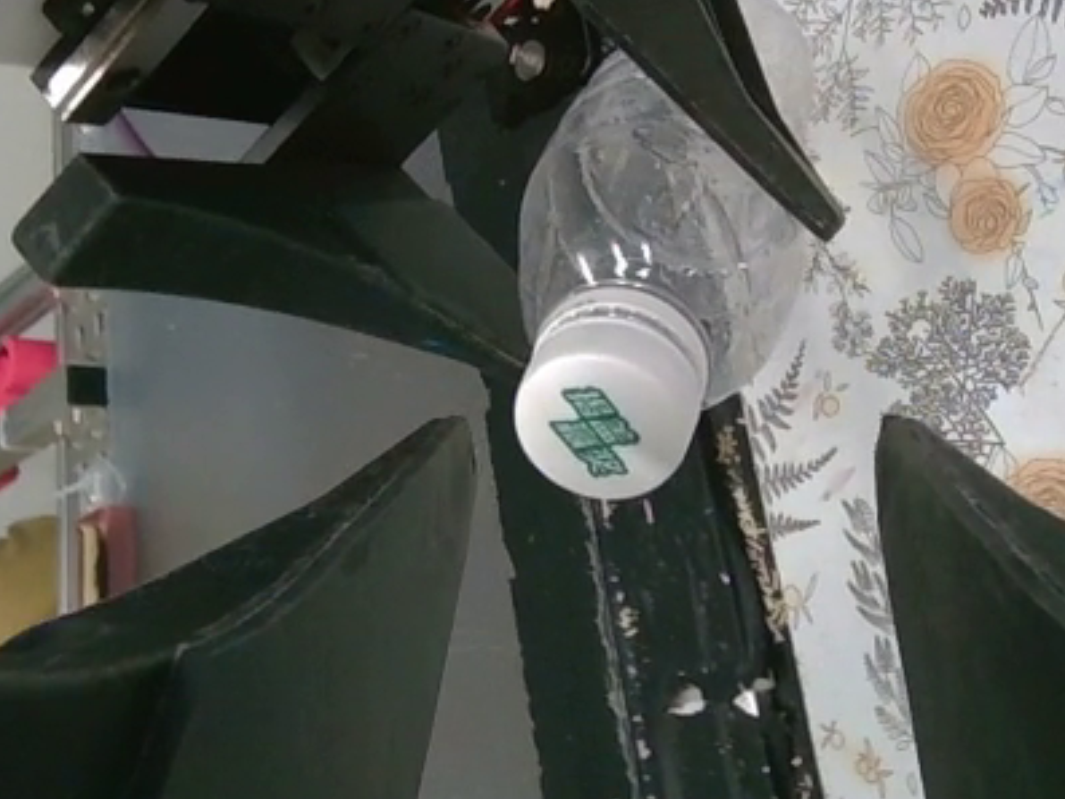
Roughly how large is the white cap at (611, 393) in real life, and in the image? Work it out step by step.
True span ≈ 3.6 cm
Opposite edges: (579, 491), (646, 290)
Span in pixels = √((646 − 579)² + (491 − 290)²) = 212 px
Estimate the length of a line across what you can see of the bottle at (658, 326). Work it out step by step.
True span ≈ 6.0 cm
Opposite edges: (521, 211), (734, 391)
Span in pixels = √((734 − 521)² + (391 − 211)²) = 279 px
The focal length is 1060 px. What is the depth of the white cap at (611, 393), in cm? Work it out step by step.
Depth = focal length × true span ÷ span in pixels = 1060 × 3.6 ÷ 212 = 18.0 cm
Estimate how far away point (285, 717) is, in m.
0.080
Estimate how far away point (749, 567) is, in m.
0.421
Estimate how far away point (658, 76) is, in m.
0.185
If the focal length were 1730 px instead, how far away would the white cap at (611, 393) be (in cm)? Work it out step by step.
Depth = focal length × true span ÷ span in pixels = 1730 × 3.6 ÷ 212 = 29.4 cm
